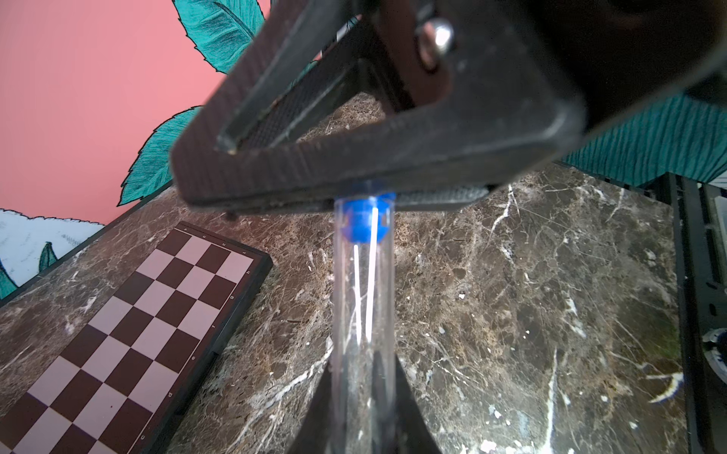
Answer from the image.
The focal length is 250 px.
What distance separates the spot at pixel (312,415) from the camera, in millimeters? 59
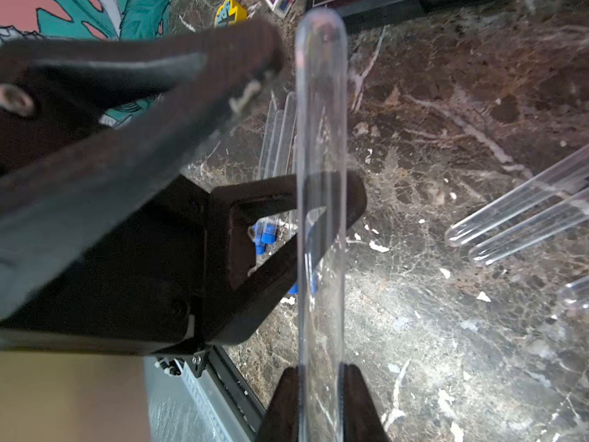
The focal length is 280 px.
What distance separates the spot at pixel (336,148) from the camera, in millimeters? 73
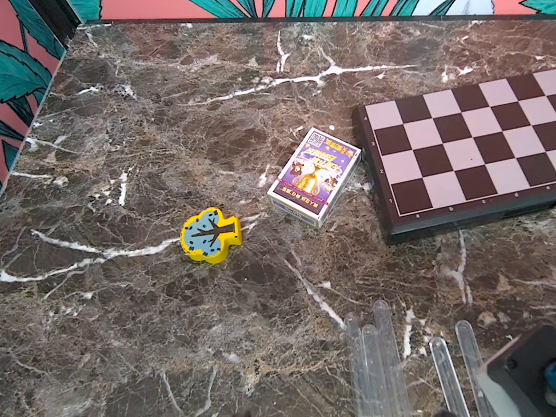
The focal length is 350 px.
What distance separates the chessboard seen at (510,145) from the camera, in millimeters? 322
